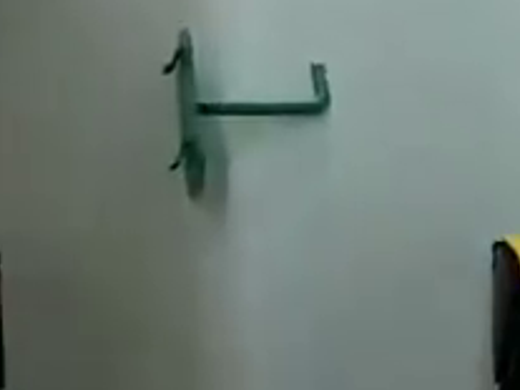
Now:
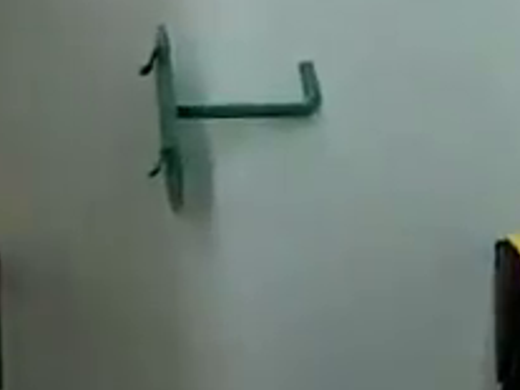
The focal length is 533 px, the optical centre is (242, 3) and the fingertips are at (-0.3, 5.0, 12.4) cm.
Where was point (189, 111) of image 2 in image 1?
[208, 108]
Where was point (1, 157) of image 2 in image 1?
[26, 153]
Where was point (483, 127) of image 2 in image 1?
[483, 133]
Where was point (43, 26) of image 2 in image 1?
[68, 28]
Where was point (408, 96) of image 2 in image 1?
[412, 100]
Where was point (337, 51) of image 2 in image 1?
[347, 55]
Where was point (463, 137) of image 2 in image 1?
[464, 141]
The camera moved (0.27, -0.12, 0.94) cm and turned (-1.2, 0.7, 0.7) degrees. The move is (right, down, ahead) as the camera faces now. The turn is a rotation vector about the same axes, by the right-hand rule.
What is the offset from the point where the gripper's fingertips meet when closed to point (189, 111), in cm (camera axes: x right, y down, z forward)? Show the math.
Same point in image 1: (208, 108)
Lens distortion: small
Corrected for the turn = (208, 108) rotated by (1.2, -0.7, -0.7) degrees = (203, 97)
Shift in x = 203 - 189 = 14 px
Pixels from centre = 203 - 242 = -39 px
Depth = (focal length · move right - pixels from centre · move ahead) / shift = (533 · 0.27 - (-39) · 0.94) / 14 = (143.91 - (-36.66)) / 14 = 180.57 / 14 = 12.9 cm
Right of the camera = (x - centre x) · depth / focal length = (189 - 242) · 12.9 / 533 = -1.3 cm
Down from the camera = (y - centre y) · depth / focal length = (111 - 3) · 12.9 / 533 = 2.6 cm
Offset = (right, down, depth) - fingertips = (-1.3, 2.6, 12.9) - (-0.3, 5.0, 12.4) = (-1.0, -2.4, 0.5) cm
Between the fingers? no
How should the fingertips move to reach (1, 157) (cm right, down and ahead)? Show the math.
Same point in image 1: (26, 153)
Lens distortion: too large to triangulate
Depth by eye ≈ 13.0 cm
Right of the camera ≈ -6.6 cm
Down from the camera ≈ 4.2 cm
Offset = (right, down, depth) - fingertips = (-6.6, 4.2, 13.0) - (-0.3, 5.0, 12.4) = (-6.3, -0.8, 0.6) cm
Between the fingers? no
